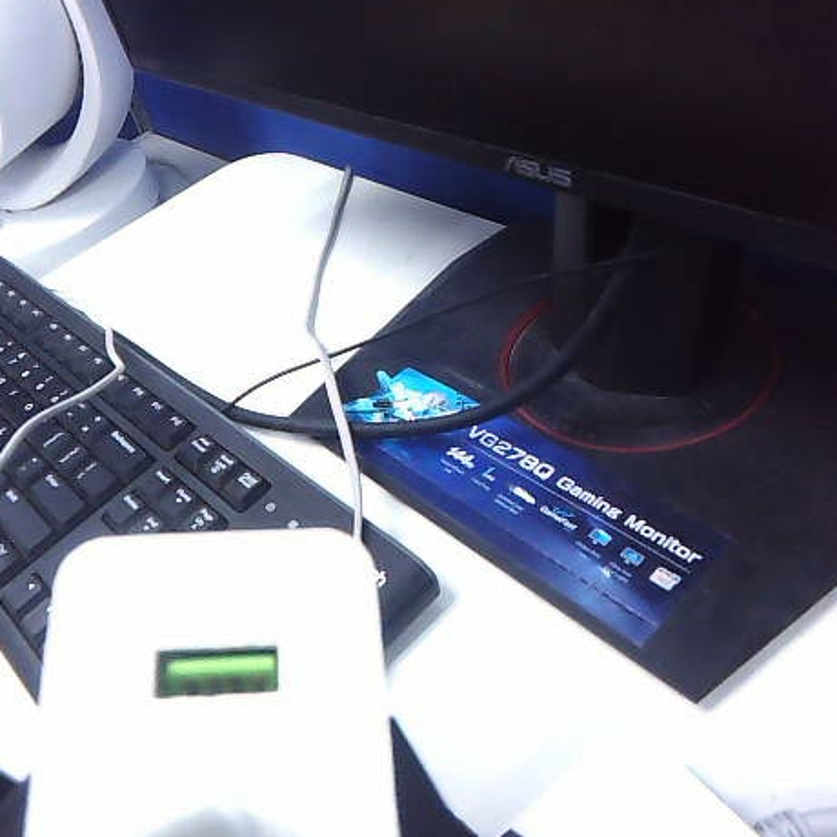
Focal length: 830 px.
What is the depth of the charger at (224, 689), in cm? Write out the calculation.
Actual size ≈ 3.5 cm
Edges: (40, 689), (381, 689)
Apparent size = 381 - 40 = 341 px
Distance from the camera = focal length × actual size / apparent size = 830 × 3.5 / 341 = 8.5 cm
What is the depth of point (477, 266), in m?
0.491
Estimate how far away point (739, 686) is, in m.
0.291
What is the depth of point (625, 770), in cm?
28.1
